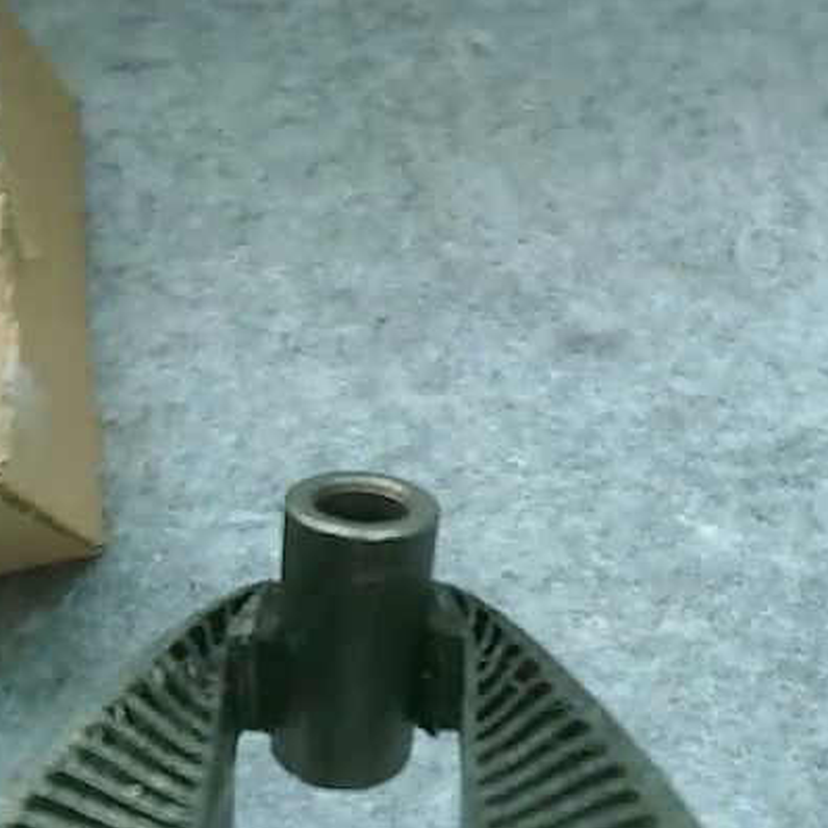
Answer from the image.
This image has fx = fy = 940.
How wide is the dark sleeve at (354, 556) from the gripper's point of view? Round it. 2 centimeters.
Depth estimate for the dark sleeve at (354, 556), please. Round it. 11 centimeters.
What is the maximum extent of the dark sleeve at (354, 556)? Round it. 4 centimeters.
